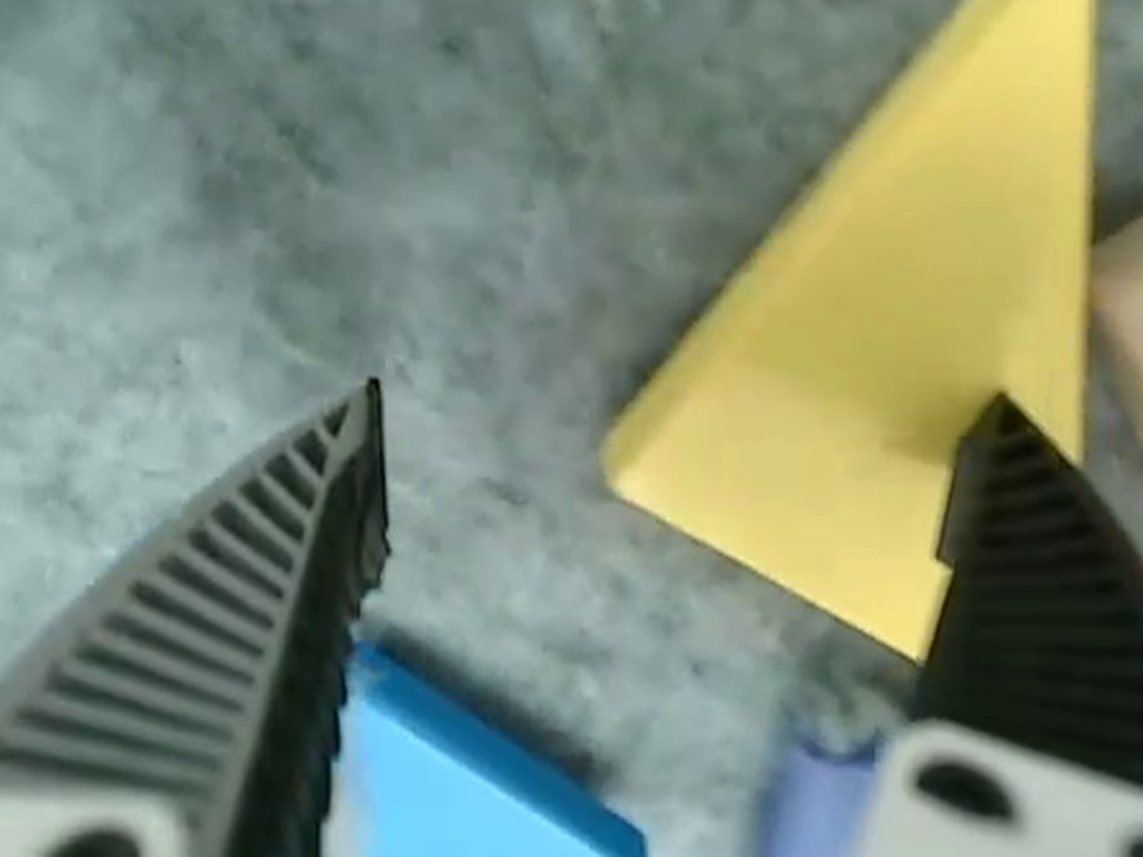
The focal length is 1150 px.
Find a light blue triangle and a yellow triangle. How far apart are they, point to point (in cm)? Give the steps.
Light blue triangle: at (465, 807), depth ≈ 15.2 cm
Yellow triangle: at (919, 286), depth ≈ 12.9 cm
Difference in the image plane ≈ 8.6 cm
Depth difference = 15.2 − 12.9 = 2.3 cm
Distance = √(difference in the image plane² + depth difference²) = √(8.6² + 2.3²) = 8.9 cm
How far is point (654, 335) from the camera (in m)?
0.137
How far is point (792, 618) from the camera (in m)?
0.152
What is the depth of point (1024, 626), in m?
0.091
